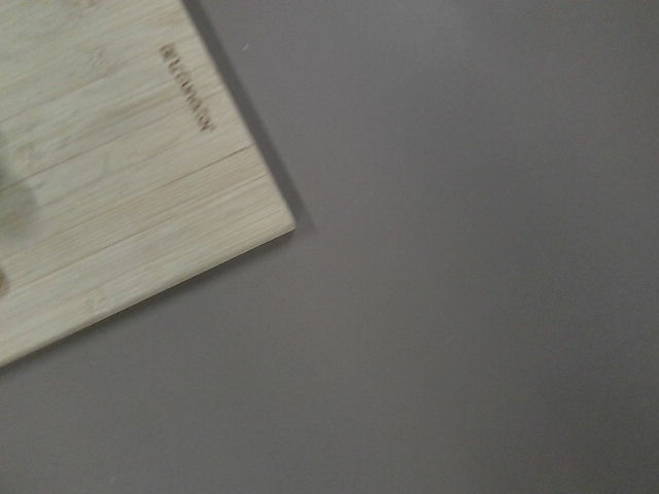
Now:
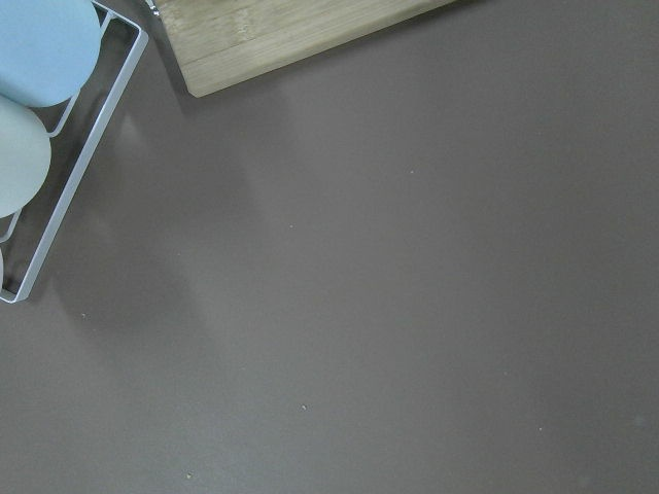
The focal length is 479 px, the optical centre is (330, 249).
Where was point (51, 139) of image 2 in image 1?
out of view
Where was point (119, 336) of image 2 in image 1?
out of view
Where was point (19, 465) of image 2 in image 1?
out of view
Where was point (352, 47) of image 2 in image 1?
[35, 360]
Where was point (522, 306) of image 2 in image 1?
out of view
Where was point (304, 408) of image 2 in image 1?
out of view
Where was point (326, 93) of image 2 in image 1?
[11, 409]
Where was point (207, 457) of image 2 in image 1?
out of view
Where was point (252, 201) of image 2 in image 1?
out of view
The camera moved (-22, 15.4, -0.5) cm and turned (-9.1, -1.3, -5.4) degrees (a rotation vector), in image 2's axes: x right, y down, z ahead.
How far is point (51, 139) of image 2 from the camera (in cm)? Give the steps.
Same point in image 1: out of view, so can't triangulate
Depth by eye ≈ 35.9 cm
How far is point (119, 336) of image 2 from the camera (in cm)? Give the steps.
Same point in image 1: out of view, so can't triangulate
Depth by eye ≈ 37.5 cm
